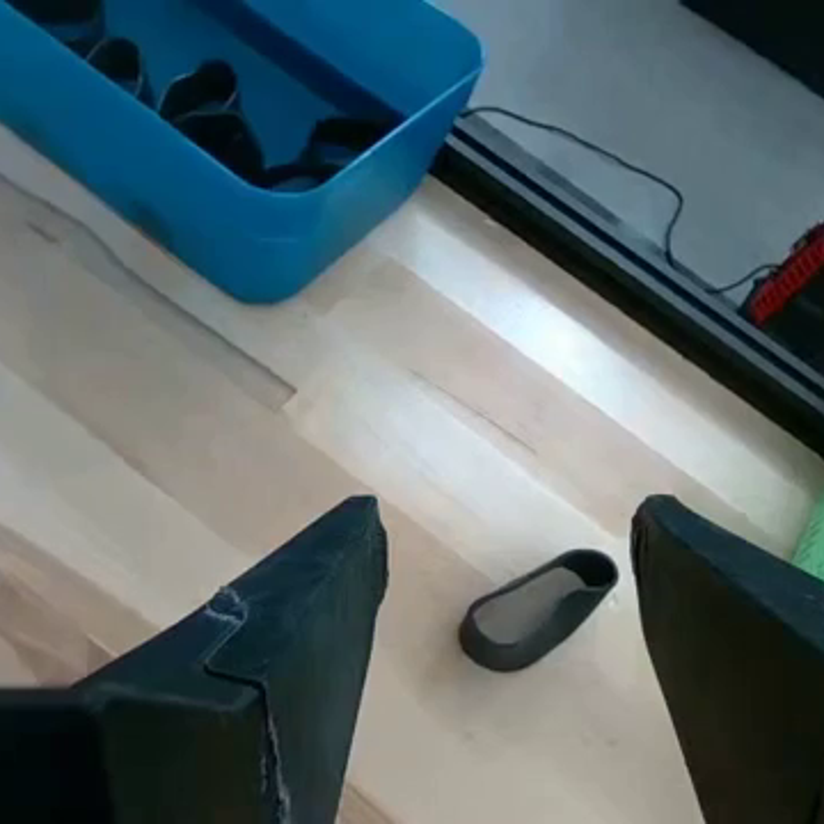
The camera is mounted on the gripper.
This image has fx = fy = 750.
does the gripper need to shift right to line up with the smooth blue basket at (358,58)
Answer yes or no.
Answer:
No
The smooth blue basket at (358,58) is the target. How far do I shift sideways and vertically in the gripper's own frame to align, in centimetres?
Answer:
Go 5.0 cm left and 8.2 cm up.
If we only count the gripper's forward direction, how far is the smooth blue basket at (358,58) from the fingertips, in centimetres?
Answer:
About 25.1 cm, forward only.
